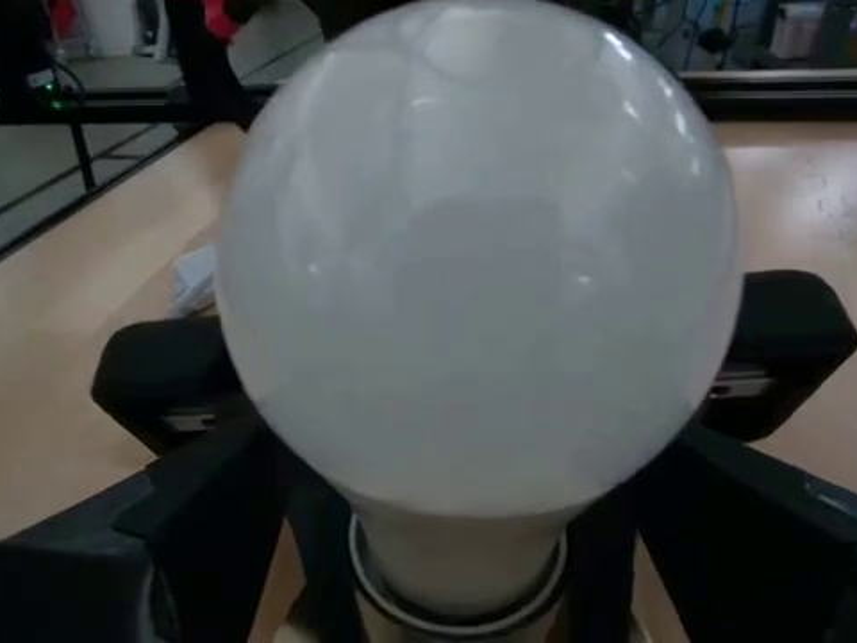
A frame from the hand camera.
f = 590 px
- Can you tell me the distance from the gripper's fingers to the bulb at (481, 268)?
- ~2.3 in
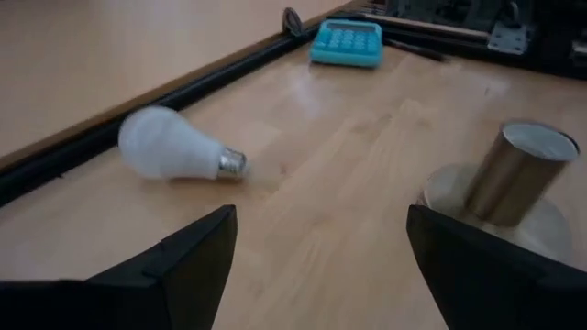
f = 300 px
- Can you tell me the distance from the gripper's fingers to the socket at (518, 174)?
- ~5.6 in
